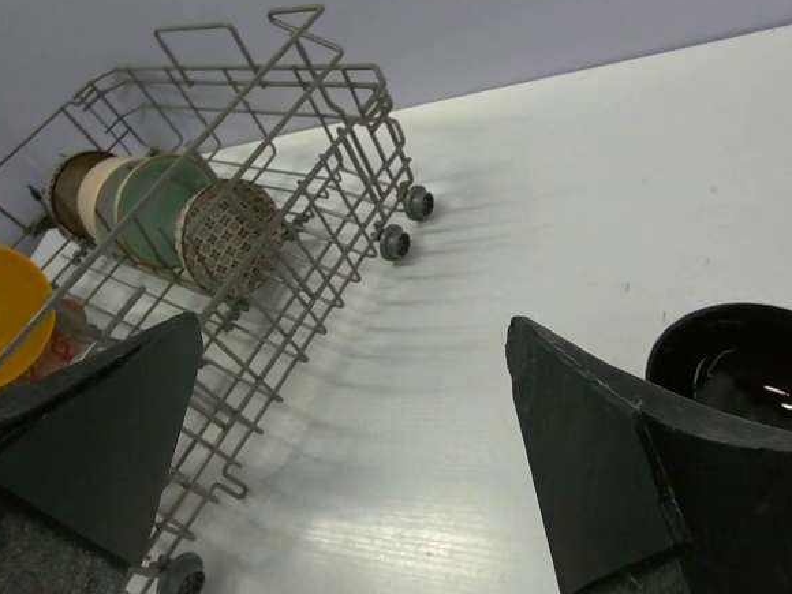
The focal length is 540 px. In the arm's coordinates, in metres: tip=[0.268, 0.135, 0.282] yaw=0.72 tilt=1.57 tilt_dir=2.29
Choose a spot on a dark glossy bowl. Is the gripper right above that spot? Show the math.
Dark glossy bowl: pixel (727, 355)
Where the gripper would land: (527, 544)
Gap right in the image ≈ 0.148 m
Gap up in the image ≈ 0.095 m
Image right, in the arm's axes = (cos(yaw), sin(yaw)) = (cos(0.72), sin(0.72)) = (0.752, 0.659)
Image up, in the arm's axes = (-sin(yaw), cos(yaw)) = (-0.659, 0.752)
Move = gap right × image right + gap up × image up = 0.148 × (0.752, 0.659) + 0.095 × (-0.659, 0.752) = (0.049, 0.169) m
Target = tip + move = (0.268, 0.135) + (0.049, 0.169) = (0.317, 0.304) m
Distance to move = √(0.049² + 0.169²) = 0.176 m
Lined up (within 0.02 m)? 0.176 ≥ 0.02, so no
